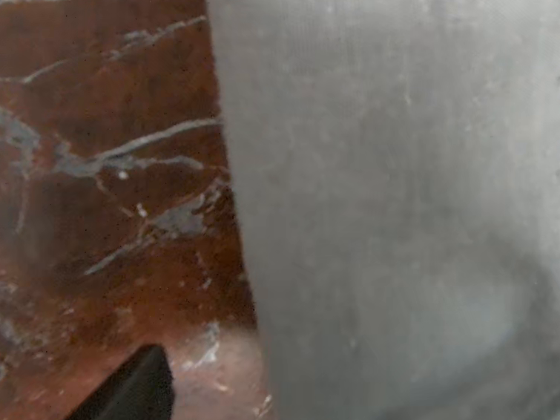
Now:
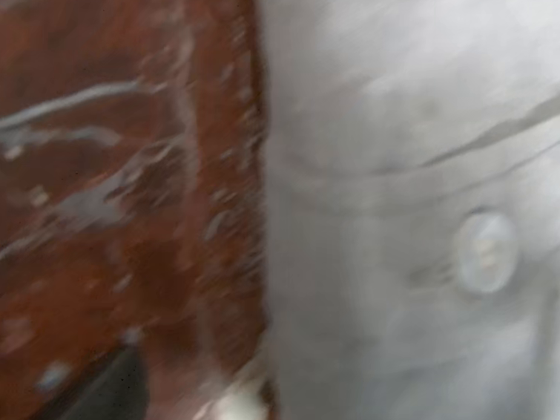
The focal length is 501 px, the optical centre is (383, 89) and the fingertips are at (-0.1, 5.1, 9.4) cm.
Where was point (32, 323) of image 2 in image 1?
[135, 311]
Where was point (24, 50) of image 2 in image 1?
[130, 93]
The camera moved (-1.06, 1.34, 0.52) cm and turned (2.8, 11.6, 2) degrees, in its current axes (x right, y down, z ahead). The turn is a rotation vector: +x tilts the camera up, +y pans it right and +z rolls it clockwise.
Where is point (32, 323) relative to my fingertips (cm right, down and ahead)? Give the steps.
Match in image 1: (135, 311)
Lens distortion: small
Without the rotation = (135, 311) rotated by (-2.8, -11.6, -2) degrees = (-6, 386)
Parallax in y = 386 − 323 = 63 px
Pixels from centre = 386 − 89 = 297 px
Depth = (focal length × move down − pixels from centre × move ahead) / parallax = (501 × 1.34 − 297 × 0.52) / 63 = (671.34 − 154.44) / 63 = 516.9 / 63 = 8.2 cm
Right of the camera ≈ -5.8 cm
Down from the camera ≈ 3.6 cm
From the fingertips = (right, down, depth) − fingertips = (-5.8, 3.6, 8.2) − (-0.1, 5.1, 9.4) = (-5.7, -1.5, -1.2) cm
Between the fingers? no
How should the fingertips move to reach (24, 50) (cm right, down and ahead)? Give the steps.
Match in image 1: (130, 93)
Lens distortion: small
Without the rotation = (130, 93) rotated by (-2.8, -11.6, -2) degrees = (-14, 132)
Parallax in y = 132 − 50 = 82 px
Pixels from centre = 132 − 89 = 43 px
Depth = (focal length × move down − pixels from centre × move ahead) / parallax = (501 × 1.34 − 43 × 0.52) / 82 = (671.34 − 22.36) / 82 = 648.98 / 82 = 7.9 cm
Right of the camera = (x − centre x) × depth / focal length = (24 − 383) × 7.9 / 501 = -5.7 cm
Down from the camera = (y − centre y) × depth / focal length = (50 − 89) × 7.9 / 501 = -0.6 cm
From the fingertips = (right, down, depth) − fingertips = (-5.7, -0.6, 7.9) − (-0.1, 5.1, 9.4) = (-5.6, -5.7, -1.5) cm
Between the fingers? no
